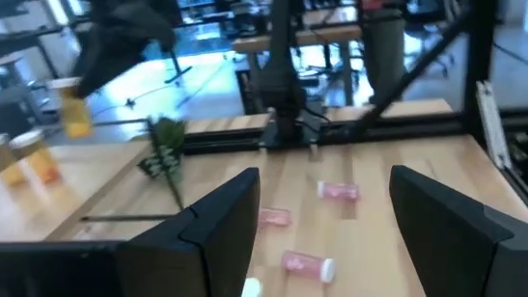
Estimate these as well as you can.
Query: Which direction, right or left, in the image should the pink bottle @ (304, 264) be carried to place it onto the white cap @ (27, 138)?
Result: left
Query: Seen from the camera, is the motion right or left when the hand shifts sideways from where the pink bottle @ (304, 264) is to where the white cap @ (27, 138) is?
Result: left
